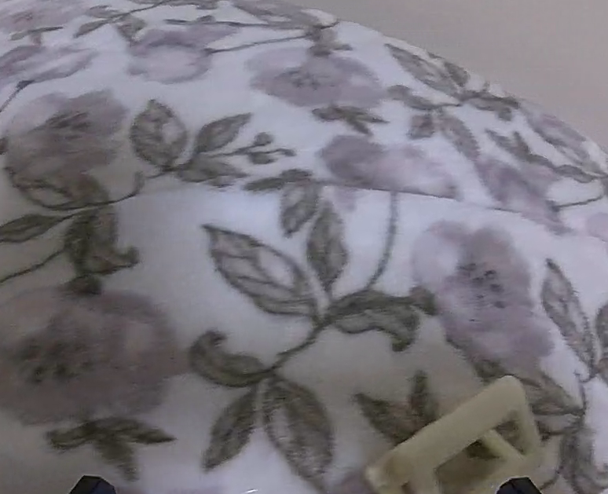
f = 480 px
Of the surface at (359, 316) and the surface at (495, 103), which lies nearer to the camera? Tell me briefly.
Should be the surface at (359, 316).
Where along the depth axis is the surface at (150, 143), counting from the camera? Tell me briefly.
Looks like 21.4 centimeters.
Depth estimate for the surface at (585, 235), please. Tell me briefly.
The camera is 23.5 centimeters from the surface at (585, 235).
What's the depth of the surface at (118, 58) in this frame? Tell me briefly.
Roughly 25.4 centimeters.
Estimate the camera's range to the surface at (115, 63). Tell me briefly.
Maybe 25.1 centimeters.
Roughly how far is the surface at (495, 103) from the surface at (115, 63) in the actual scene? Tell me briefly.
23.5 centimeters or so.
